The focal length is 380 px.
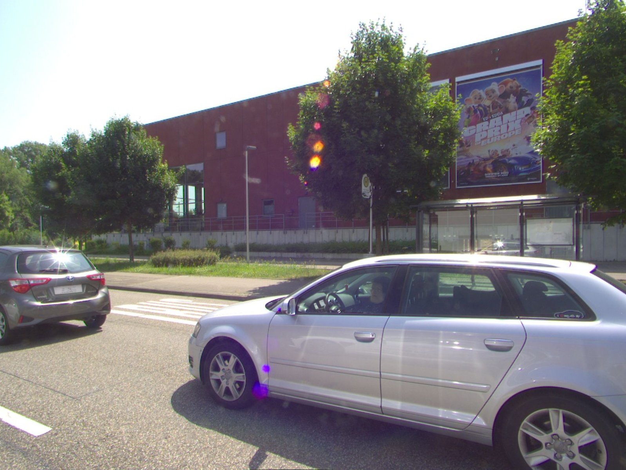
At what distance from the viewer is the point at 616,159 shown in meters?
9.81

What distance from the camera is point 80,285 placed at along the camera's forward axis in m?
6.28

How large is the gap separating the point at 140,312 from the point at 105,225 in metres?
14.8

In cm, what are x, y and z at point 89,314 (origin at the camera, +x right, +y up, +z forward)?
(-380, -129, 627)

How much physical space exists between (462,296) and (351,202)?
32.2 ft

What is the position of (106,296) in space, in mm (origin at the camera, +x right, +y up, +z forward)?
(-3708, -1066, 6665)

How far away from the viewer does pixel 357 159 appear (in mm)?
11818

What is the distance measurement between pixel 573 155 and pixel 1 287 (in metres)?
12.7

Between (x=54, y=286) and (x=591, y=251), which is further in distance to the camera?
(x=591, y=251)

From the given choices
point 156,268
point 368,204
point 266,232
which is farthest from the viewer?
point 266,232

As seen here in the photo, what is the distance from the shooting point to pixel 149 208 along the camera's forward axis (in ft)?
69.2

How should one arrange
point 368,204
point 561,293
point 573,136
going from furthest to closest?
point 368,204, point 573,136, point 561,293

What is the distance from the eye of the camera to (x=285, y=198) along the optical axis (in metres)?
29.5

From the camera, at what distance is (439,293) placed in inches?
163

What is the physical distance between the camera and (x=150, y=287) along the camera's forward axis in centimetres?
1280

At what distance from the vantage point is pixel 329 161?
1263 centimetres

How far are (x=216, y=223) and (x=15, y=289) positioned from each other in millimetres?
27510

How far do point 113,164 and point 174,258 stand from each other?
6238 millimetres

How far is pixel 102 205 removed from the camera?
65.4 feet

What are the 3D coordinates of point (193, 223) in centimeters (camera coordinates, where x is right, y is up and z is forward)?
(-1162, 109, 3649)

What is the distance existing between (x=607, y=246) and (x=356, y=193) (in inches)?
544

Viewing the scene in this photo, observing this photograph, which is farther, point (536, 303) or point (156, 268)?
point (156, 268)
